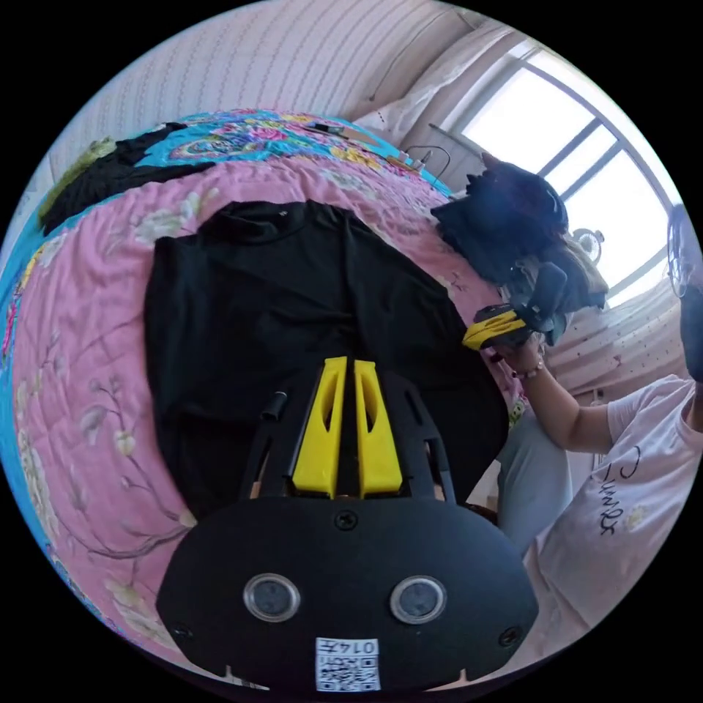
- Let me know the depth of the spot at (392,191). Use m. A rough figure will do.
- 0.58 meters
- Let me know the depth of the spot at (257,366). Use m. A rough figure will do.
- 0.23 meters
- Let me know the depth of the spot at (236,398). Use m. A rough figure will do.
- 0.20 meters
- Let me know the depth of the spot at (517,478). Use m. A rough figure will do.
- 0.38 meters
